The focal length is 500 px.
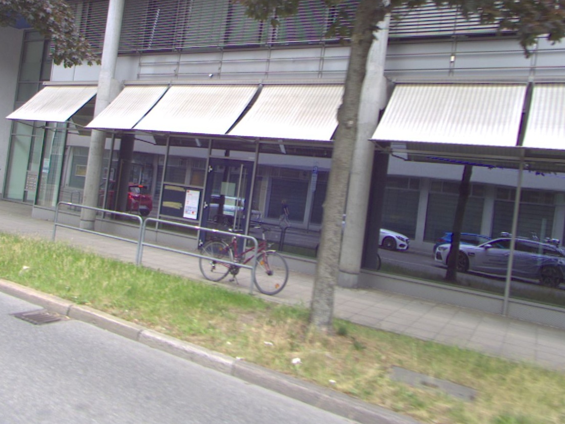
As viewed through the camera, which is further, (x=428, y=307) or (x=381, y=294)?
(x=381, y=294)

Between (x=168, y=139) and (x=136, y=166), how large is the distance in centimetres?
633

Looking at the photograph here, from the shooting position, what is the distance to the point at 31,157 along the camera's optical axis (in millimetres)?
19669

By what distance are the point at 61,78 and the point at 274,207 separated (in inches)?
338

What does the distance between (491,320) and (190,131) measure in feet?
22.5

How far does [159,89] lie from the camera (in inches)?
502

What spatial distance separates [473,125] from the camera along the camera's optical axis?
28.8 feet

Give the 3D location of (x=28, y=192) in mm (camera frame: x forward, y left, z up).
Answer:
(22020, 11671, 843)

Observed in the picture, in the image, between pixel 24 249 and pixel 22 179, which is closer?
pixel 24 249

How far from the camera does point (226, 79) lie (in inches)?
478

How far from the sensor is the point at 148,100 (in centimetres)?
1254

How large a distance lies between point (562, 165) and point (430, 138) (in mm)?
2518

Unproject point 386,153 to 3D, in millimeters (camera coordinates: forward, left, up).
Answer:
(10621, -2153, 1172)

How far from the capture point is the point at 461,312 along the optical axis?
905cm

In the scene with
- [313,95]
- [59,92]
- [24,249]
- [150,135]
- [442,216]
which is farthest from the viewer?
[442,216]

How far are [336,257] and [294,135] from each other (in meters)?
4.61

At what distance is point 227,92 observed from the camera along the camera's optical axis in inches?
462

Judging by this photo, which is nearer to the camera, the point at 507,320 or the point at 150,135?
the point at 507,320

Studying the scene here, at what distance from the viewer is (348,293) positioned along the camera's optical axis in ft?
30.9

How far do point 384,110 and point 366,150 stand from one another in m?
1.21

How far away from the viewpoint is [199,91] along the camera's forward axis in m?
12.1

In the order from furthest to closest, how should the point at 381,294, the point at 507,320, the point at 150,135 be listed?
the point at 150,135
the point at 381,294
the point at 507,320

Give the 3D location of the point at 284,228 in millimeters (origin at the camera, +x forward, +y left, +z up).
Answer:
(16800, -18, -519)
